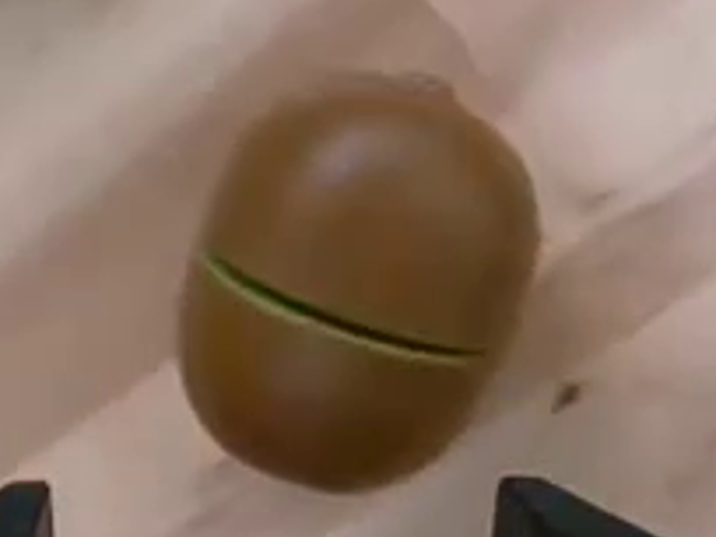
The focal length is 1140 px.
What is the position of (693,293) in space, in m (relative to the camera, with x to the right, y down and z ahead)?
(0.057, 0.005, 0.210)

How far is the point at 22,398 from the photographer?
0.21m

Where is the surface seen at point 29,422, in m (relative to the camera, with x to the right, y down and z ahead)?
(-0.064, 0.030, 0.215)

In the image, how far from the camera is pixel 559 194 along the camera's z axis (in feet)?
0.68

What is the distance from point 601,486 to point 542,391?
2.1cm

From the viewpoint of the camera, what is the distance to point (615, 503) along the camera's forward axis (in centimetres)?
21.4

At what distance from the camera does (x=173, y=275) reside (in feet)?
0.69

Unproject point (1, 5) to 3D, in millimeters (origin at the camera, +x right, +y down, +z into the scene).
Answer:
(-66, -49, 206)

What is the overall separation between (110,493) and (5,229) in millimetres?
55

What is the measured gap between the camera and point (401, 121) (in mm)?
169

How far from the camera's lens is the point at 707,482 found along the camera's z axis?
213mm

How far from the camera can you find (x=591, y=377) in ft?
0.69

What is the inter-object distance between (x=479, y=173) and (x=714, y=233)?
0.06 meters

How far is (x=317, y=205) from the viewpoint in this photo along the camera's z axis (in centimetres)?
16.5

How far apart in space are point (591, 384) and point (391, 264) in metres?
0.06

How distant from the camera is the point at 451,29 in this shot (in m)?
0.21
